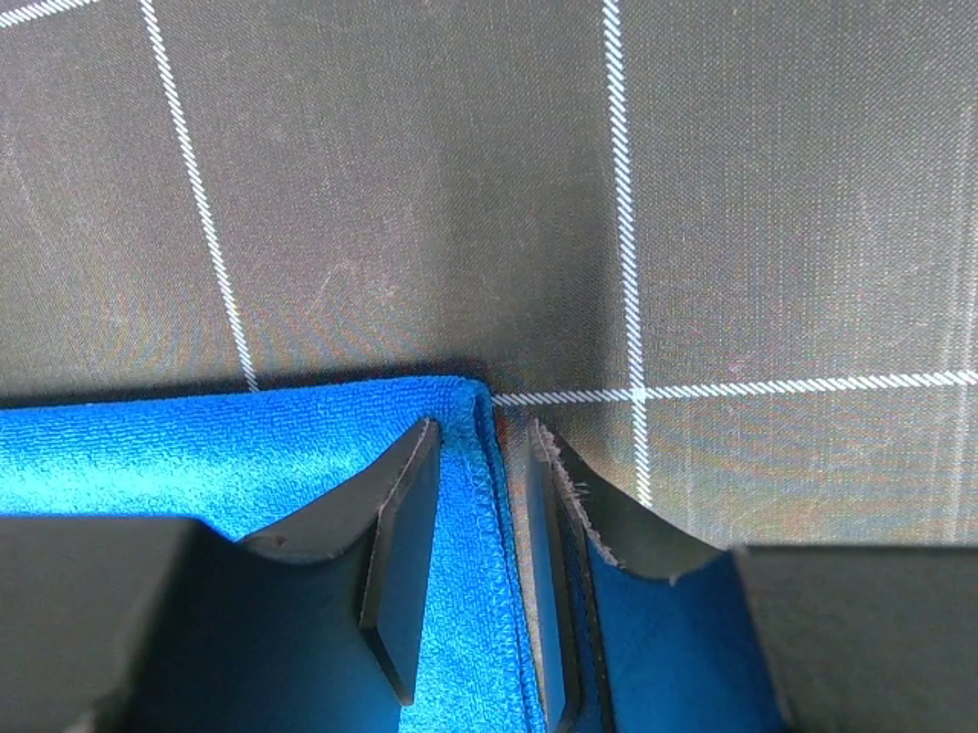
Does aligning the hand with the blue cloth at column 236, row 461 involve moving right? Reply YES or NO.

NO.

